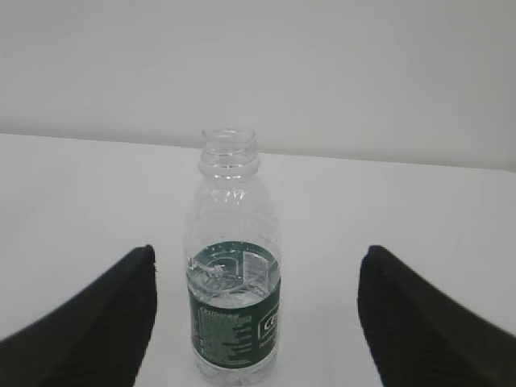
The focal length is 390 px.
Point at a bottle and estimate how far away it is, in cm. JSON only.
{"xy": [231, 230], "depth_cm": 22.6}
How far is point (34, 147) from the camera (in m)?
0.574
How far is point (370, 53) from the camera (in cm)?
47.7
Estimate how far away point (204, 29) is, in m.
0.488
